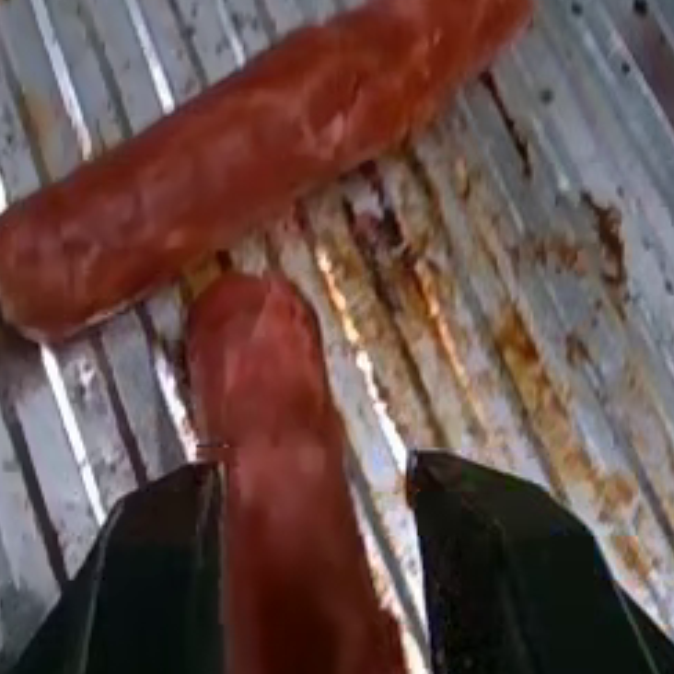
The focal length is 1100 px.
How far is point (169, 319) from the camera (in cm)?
13.4
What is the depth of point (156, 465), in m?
0.13
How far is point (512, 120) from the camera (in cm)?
16.5
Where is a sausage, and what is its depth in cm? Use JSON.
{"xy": [354, 84], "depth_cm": 13.8}
